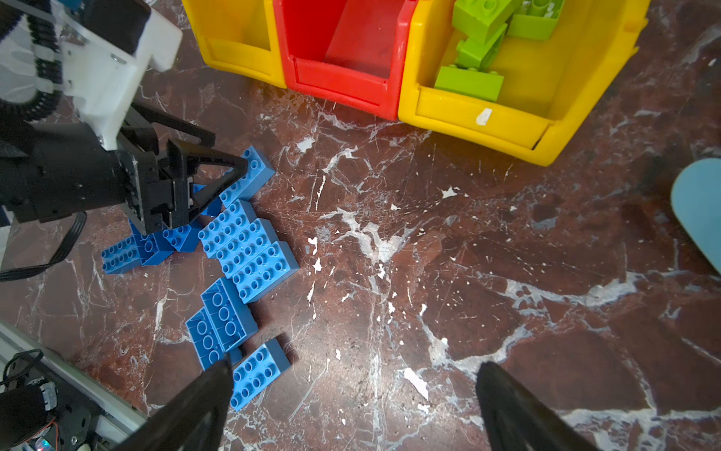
the light blue lego @ (266, 363) lateral side relative to the gripper: left
the lime green brick @ (477, 55) lateral side relative to the gripper: right
the lime green lego @ (474, 83) lateral side relative to the gripper: right
the lime green brick @ (477, 55) forward distance from tips along the tool axis: 169 millimeters
Wrist image vertical direction from the gripper axis for the lime green lego @ (474, 83): up
axial distance tip to the light blue lego @ (266, 363): 105 millimeters
the lime green brick @ (477, 55) vertical displacement from gripper boresight, wrist camera: up: 110 millimeters
